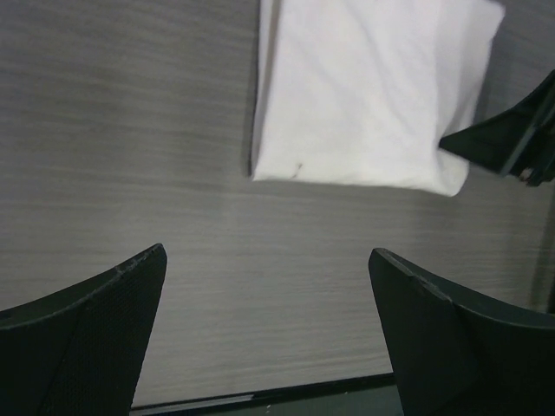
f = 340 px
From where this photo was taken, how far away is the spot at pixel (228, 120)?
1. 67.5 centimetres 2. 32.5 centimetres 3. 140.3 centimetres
2.
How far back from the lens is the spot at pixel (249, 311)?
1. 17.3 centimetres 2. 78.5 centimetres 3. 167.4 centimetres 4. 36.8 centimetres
4.
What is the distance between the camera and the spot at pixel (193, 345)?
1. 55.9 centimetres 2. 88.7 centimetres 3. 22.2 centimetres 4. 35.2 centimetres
4.
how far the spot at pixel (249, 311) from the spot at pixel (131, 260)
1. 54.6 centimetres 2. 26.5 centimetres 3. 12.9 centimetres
2.
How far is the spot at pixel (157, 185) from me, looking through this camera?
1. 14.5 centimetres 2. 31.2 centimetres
2.
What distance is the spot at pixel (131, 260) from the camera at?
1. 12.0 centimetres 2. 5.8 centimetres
1.
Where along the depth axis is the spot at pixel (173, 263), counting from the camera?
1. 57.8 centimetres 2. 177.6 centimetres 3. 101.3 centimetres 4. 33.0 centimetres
4.
